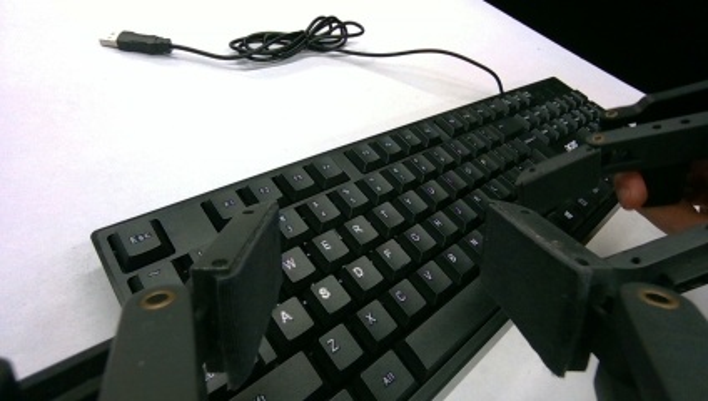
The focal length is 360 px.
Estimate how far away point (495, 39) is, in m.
0.475
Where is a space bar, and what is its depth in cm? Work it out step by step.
Position in the image: (428, 346)
Opposite edges: (434, 314), (461, 343)
Size in pixels = sqrt((461 - 434)^2 + (343 - 314)^2) = 40 px
True size: about 1.6 cm
Depth = focal length * true size / size in pixels = 360 * 1.6 / 40 = 14.4 cm
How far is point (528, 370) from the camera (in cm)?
17.1
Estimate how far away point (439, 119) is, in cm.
26.2
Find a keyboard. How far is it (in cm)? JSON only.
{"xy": [386, 314], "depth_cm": 15.1}
